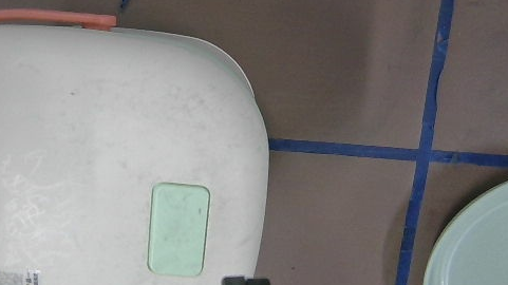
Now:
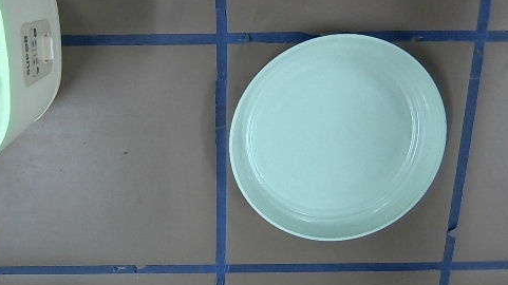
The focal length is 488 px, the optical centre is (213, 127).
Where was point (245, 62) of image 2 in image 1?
[447, 183]
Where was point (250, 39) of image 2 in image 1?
[457, 159]
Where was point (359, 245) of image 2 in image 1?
out of view
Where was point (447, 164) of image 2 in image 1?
out of view
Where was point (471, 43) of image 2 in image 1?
out of view
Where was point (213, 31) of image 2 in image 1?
[416, 146]
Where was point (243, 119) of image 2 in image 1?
[445, 253]
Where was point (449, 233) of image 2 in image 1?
out of view
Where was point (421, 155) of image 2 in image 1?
out of view
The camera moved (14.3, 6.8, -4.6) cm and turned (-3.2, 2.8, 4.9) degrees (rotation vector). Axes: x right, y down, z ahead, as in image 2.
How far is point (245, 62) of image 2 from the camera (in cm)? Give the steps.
In image 1: (447, 183)
Lens distortion: small
Without the rotation = (447, 183) rotated by (3.2, -2.8, -4.9) degrees = (420, 136)
Shift in x = 420 - 245 = 175 px
Pixels from centre = 420 - 213 = 207 px
Depth = (focal length · move right - pixels from centre · move ahead) / shift = (488 · 14.3 - 207 · (-4.6)) / 175 = (6978.4 - (-952.2)) / 175 = 7930.6 / 175 = 45.3 cm
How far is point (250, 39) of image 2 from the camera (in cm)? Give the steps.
In image 1: (457, 159)
Lens distortion: small
Without the rotation = (457, 159) rotated by (3.2, -2.8, -4.9) degrees = (428, 112)
Shift in x = 428 - 250 = 178 px
Pixels from centre = 428 - 213 = 215 px
Depth = (focal length · move right - pixels from centre · move ahead) / shift = (488 · 14.3 - 215 · (-4.6)) / 178 = (6978.4 - (-989)) / 178 = 7967.4 / 178 = 44.8 cm
